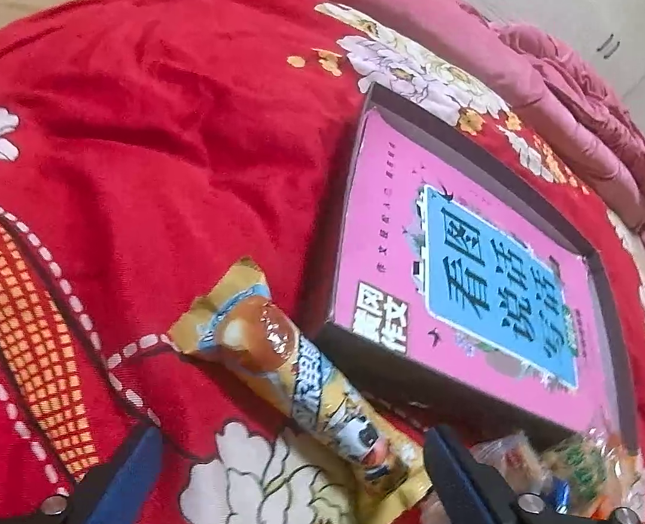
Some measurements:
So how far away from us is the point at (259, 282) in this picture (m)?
Around 0.130 m
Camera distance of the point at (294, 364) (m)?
Around 0.117 m
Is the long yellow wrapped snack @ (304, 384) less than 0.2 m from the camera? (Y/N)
Y
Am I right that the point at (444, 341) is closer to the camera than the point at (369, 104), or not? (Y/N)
Y
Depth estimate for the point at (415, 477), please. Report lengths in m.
Around 0.119 m
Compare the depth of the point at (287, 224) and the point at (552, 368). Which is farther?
The point at (552, 368)
